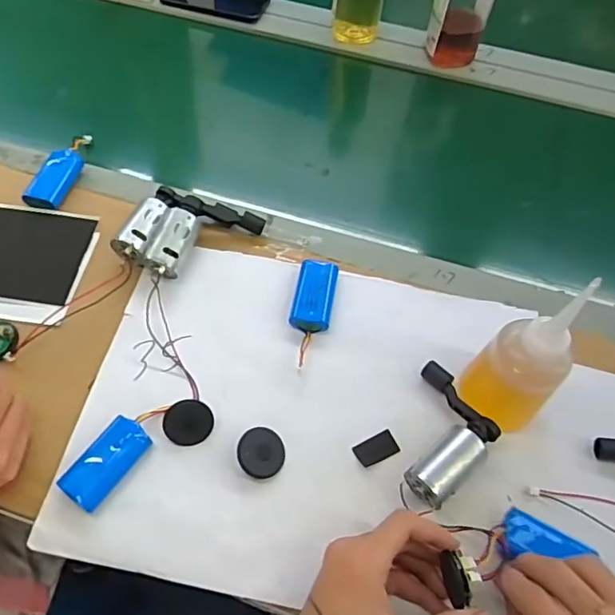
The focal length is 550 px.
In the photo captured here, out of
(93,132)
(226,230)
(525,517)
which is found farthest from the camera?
(93,132)

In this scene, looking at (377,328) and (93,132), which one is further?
(93,132)

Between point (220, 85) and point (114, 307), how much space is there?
98.2 cm

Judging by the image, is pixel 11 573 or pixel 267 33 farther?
pixel 267 33

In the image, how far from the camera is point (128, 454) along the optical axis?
41.3cm

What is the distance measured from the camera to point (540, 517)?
1.387 ft

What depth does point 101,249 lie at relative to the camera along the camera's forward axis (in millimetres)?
525

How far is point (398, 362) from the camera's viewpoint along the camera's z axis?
480 mm

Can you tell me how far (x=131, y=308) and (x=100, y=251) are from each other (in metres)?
0.076

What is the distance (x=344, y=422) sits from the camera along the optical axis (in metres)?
0.448

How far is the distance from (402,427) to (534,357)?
124 millimetres

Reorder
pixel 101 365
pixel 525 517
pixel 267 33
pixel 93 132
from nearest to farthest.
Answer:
pixel 525 517 < pixel 101 365 < pixel 267 33 < pixel 93 132

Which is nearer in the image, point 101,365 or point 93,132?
point 101,365

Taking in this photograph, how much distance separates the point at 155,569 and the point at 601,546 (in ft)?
1.081

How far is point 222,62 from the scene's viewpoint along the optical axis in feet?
4.113

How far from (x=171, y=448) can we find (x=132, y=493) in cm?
4.3

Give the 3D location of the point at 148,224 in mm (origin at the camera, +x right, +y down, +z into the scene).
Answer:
(-149, -78, 510)

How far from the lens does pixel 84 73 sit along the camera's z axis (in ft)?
3.356

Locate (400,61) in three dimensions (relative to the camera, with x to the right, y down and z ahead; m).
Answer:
(0.127, -0.337, 0.745)

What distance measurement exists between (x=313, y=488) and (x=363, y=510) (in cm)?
4.1

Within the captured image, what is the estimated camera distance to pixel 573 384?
511 millimetres

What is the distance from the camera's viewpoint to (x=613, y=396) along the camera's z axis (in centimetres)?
48.8

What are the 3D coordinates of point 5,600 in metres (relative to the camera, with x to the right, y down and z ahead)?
(-0.304, 0.295, 0.549)
